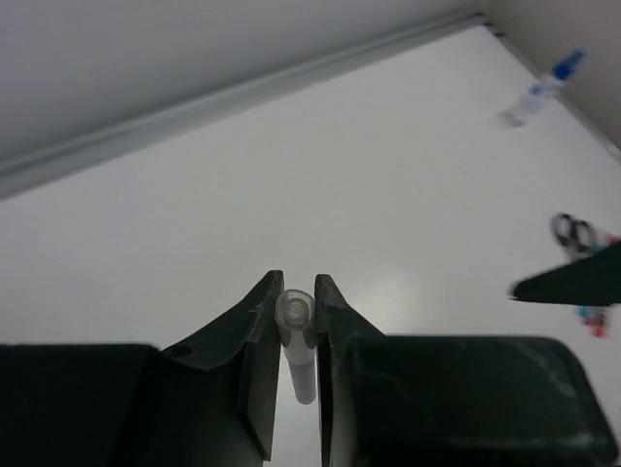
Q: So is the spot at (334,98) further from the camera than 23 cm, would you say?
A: yes
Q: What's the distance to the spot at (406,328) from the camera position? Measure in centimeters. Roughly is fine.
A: The spot at (406,328) sits about 40 cm away.
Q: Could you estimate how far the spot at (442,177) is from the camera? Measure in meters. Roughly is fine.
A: The depth is 0.50 m.
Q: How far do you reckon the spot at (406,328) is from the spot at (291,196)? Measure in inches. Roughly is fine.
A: Estimated: 8 in.
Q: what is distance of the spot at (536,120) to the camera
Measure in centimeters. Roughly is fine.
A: Roughly 59 cm.
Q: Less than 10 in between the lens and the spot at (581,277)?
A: yes
